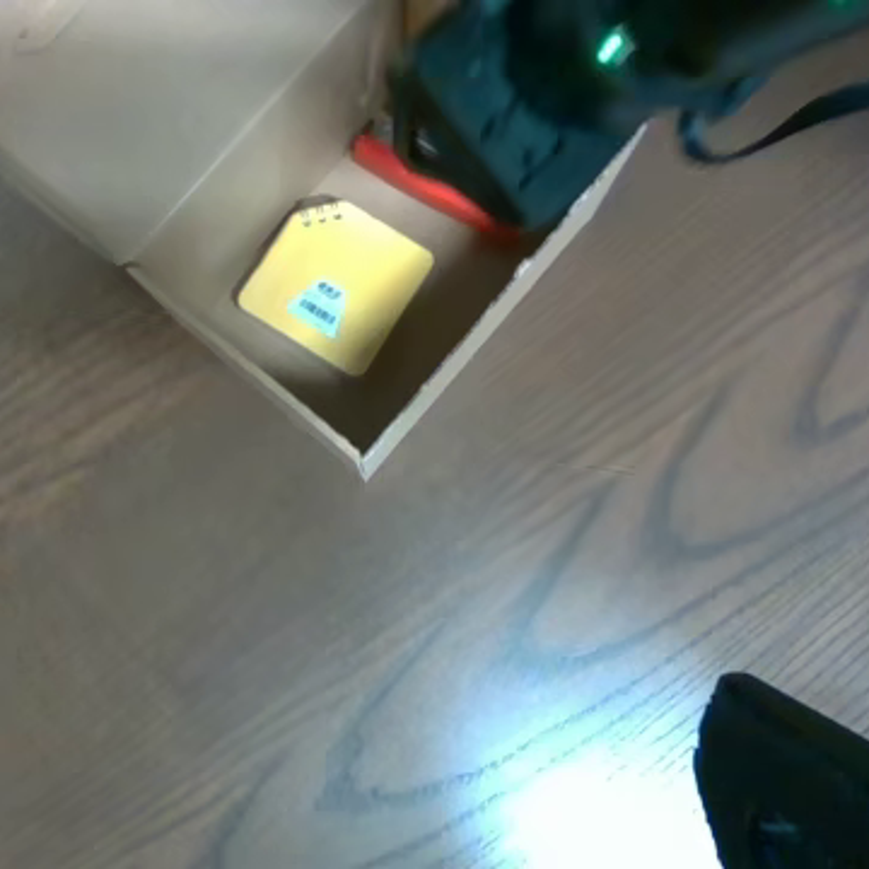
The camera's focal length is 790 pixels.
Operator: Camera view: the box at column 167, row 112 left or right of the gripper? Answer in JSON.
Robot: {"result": "left"}
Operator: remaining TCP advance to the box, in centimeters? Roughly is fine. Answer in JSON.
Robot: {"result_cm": 31}
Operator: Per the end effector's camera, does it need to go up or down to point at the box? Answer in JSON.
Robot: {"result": "up"}
